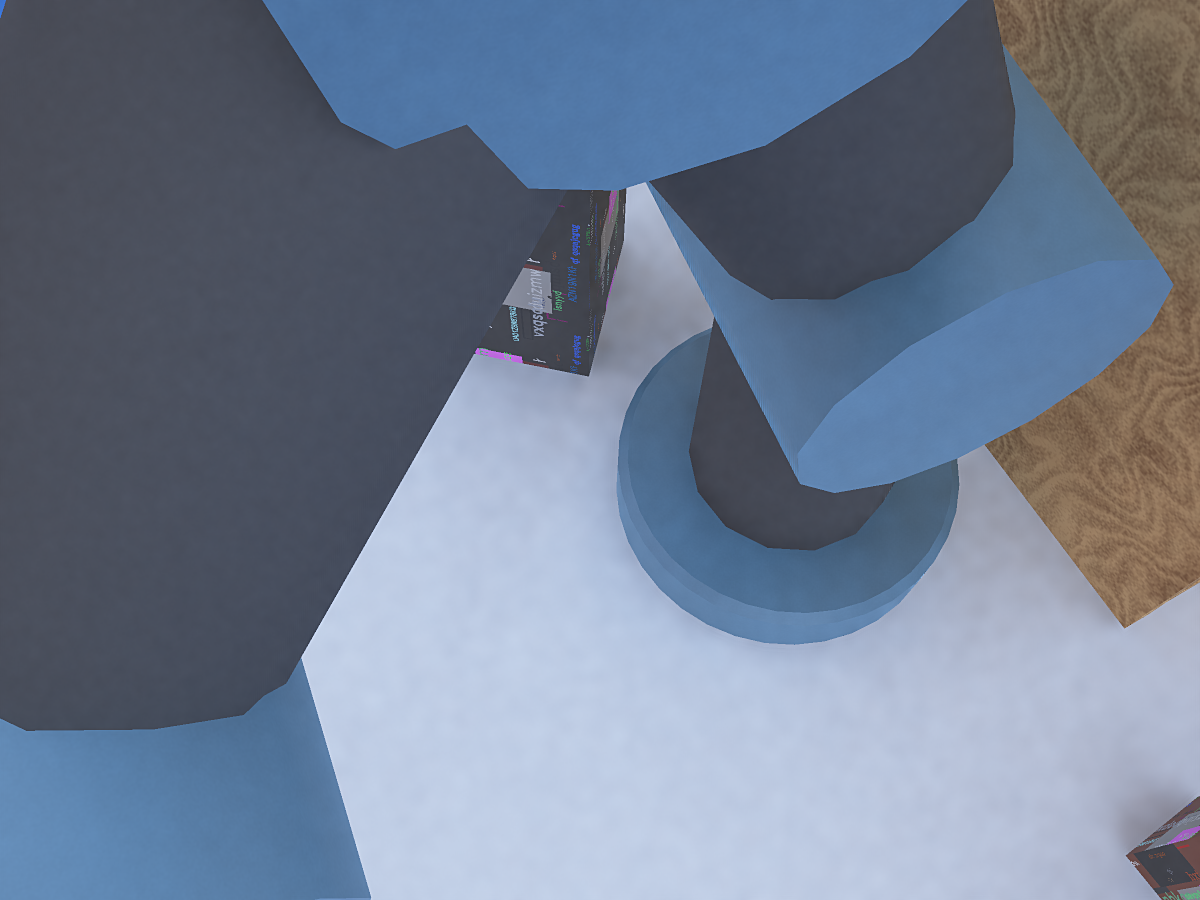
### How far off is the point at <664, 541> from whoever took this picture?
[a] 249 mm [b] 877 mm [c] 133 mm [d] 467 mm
[d] 467 mm

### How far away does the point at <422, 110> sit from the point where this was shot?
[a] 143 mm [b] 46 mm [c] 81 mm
[a] 143 mm

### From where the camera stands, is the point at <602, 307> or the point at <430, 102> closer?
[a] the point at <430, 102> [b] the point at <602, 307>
[a] the point at <430, 102>

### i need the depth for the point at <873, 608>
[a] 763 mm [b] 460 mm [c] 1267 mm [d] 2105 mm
[b] 460 mm

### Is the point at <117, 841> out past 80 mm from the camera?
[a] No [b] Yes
[b] Yes

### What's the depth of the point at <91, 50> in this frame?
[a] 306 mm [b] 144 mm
[b] 144 mm

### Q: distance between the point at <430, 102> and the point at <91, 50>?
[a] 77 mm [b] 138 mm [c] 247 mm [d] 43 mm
[d] 43 mm

